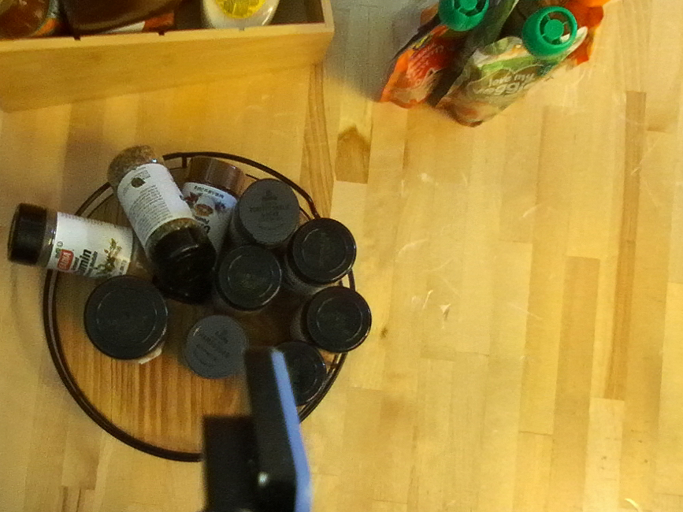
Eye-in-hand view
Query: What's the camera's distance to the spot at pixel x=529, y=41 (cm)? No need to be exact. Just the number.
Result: 59
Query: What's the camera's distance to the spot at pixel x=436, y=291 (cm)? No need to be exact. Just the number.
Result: 71
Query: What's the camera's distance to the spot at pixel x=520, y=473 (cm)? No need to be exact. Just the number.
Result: 70
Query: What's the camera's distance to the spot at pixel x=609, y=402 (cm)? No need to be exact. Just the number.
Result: 73
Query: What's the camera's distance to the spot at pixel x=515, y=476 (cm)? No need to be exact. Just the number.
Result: 70
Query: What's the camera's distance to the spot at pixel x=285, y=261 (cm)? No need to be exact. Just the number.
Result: 56
